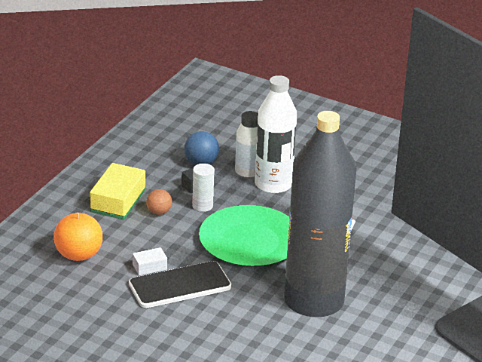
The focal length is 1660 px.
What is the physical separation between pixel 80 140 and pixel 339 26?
100.1 centimetres

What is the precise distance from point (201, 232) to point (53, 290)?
0.826 feet

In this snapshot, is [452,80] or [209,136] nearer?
[452,80]

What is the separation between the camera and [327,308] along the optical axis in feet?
7.78

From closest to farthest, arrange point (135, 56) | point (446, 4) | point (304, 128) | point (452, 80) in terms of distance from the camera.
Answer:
1. point (452, 80)
2. point (304, 128)
3. point (135, 56)
4. point (446, 4)

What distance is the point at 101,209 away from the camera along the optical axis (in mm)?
2560

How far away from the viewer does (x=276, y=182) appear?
262.3 cm

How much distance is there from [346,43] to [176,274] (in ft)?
8.49

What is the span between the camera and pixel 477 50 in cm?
221.0

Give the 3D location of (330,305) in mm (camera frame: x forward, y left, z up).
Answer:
(2371, -128, -177)

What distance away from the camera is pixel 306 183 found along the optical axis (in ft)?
7.41

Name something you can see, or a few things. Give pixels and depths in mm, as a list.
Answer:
- block (150, 261): 2436 mm

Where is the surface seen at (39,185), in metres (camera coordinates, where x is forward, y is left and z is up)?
(4.254, 0.518, -0.011)

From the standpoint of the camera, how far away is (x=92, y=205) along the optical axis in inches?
100.86

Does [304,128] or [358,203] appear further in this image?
[304,128]

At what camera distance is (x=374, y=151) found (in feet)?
9.01

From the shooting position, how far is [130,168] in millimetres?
2606

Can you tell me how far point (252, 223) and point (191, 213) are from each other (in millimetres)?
99
